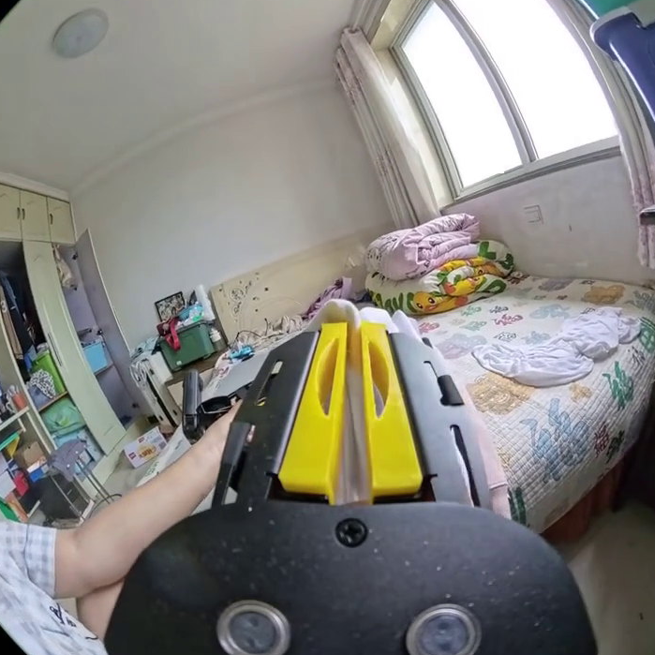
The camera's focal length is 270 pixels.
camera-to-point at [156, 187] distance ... 2.41m.
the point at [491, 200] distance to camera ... 1.34m.
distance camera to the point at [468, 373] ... 0.73m.
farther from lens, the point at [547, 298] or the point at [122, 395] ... The point at [122, 395].
